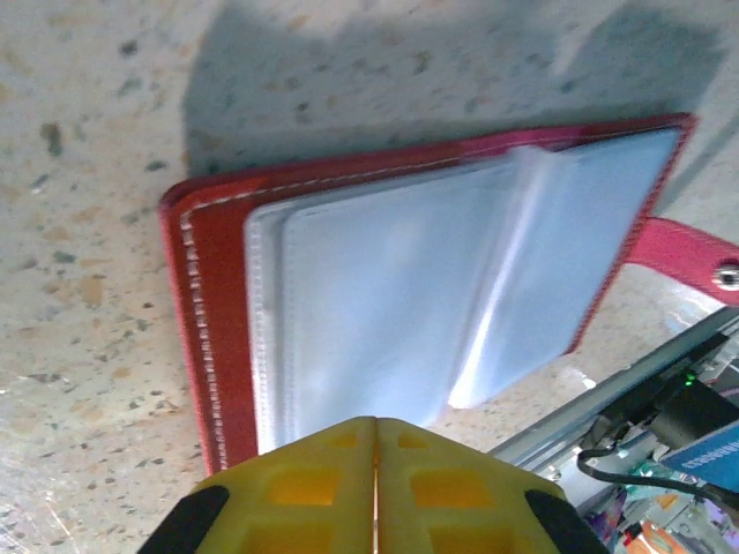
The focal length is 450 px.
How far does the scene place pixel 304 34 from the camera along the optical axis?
0.218ft

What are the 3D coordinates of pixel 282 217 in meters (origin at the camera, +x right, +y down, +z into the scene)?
(-0.014, -0.009, 0.073)

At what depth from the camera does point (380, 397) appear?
12.3cm

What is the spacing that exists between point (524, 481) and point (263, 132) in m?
0.067

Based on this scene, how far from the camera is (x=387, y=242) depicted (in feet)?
0.293

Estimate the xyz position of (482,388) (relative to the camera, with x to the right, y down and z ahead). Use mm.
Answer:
(40, 40, 158)

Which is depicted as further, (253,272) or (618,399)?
(618,399)

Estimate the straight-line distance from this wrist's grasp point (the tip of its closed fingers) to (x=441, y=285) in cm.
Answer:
3.9

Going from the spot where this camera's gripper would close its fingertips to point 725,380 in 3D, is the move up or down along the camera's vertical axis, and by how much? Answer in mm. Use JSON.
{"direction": "down", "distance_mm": 115}

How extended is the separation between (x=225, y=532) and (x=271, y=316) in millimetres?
38

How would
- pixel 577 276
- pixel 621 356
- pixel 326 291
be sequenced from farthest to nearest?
pixel 621 356 → pixel 577 276 → pixel 326 291

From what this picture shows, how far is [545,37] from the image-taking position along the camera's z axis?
0.306 ft

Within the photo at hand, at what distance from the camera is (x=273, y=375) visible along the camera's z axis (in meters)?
0.094

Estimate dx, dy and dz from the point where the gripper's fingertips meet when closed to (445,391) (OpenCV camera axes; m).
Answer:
(0.023, 0.003, 0.052)

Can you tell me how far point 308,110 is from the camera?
74 mm

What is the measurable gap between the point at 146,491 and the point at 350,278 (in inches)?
2.87

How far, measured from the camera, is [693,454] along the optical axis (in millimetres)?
359

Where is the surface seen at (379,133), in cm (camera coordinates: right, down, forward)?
(0.2, -2.7, 8.4)

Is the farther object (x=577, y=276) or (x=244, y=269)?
(x=577, y=276)

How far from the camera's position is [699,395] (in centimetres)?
37.6

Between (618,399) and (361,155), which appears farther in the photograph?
(618,399)

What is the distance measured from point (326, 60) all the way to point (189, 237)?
35 mm

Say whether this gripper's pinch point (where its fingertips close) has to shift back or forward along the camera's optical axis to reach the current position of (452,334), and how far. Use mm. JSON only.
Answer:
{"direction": "forward", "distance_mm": 31}

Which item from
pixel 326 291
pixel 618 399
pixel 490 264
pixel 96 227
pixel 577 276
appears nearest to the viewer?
pixel 96 227

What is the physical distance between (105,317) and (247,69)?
0.047 metres

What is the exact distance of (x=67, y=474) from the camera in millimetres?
90

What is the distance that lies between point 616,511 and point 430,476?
85.0 cm
